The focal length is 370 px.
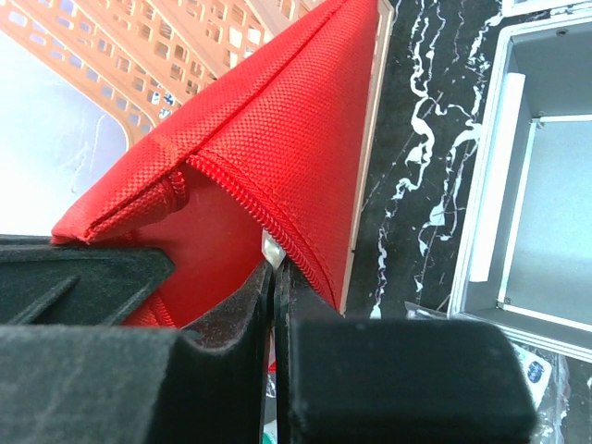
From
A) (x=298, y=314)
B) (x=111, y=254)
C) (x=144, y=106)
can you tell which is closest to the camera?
(x=298, y=314)

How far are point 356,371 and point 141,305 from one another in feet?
0.476

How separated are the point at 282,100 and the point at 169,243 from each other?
0.076 meters

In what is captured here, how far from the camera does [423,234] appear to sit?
321 mm

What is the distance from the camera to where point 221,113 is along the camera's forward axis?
0.115 meters

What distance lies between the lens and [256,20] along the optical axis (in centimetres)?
34.0

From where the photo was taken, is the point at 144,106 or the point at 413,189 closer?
the point at 413,189

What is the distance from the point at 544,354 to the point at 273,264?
22.6cm

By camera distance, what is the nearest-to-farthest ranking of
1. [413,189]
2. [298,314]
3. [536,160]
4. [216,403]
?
[216,403] < [298,314] < [536,160] < [413,189]

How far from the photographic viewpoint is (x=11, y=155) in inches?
17.62

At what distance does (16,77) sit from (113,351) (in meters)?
0.555

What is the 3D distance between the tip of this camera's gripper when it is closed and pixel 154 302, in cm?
5.8

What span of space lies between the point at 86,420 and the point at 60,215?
56.6 centimetres

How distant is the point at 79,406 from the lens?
0.029 meters

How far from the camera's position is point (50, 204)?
0.488m

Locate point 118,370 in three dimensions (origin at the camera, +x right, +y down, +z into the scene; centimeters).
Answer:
(-1.5, 1.2, 3.1)

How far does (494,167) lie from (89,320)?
0.201 meters

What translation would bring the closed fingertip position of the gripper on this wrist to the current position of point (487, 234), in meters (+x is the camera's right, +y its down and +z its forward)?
(0.108, -0.012, 0.039)

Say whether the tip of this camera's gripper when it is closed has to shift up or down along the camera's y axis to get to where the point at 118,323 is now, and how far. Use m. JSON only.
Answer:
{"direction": "down", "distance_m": 0.022}

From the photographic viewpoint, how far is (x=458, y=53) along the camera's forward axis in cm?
32.6

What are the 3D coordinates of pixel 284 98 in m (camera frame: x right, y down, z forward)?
(-0.004, -0.043, 0.122)

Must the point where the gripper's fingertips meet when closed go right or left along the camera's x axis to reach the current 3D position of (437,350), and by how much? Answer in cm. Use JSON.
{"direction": "right", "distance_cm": 2.1}

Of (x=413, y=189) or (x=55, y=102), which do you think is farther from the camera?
(x=55, y=102)

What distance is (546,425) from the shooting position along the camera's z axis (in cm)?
2.9

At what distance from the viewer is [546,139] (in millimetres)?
270

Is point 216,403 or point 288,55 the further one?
point 288,55

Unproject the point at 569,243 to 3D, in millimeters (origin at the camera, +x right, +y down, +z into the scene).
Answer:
(191, 13, 252)
